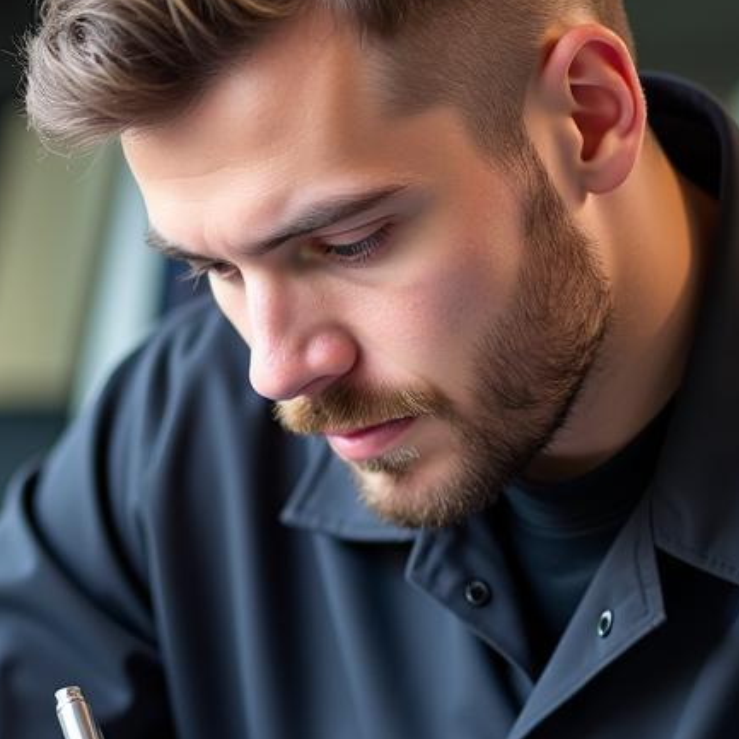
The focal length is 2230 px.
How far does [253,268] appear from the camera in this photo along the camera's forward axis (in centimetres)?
113

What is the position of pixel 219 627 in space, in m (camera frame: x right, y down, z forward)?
(-0.09, 0.16, 1.38)

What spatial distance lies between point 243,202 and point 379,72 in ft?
0.31

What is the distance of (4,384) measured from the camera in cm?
502

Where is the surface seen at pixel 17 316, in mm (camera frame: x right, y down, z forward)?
(-817, -125, 5164)

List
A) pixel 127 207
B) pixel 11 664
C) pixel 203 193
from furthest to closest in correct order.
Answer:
pixel 127 207 → pixel 11 664 → pixel 203 193

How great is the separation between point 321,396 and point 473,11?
0.22 meters

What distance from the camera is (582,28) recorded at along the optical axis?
1.23 m

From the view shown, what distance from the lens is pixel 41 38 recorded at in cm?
118

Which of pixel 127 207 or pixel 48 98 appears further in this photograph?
pixel 127 207

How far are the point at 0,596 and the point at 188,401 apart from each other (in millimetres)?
173

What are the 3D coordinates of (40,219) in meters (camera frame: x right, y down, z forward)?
(-0.73, -0.33, 4.91)

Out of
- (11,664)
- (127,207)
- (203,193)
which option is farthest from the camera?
(127,207)

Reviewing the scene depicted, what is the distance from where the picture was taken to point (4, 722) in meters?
1.32

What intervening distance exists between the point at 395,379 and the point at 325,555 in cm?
23

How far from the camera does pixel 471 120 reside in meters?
1.17

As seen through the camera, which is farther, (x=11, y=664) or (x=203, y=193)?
(x=11, y=664)

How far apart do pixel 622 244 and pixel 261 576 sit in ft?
0.95

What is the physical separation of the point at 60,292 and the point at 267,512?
321 centimetres

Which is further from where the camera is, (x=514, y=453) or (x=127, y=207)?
(x=127, y=207)

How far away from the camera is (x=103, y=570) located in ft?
4.59

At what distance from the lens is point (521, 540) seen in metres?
1.30

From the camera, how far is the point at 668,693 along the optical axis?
1.22m
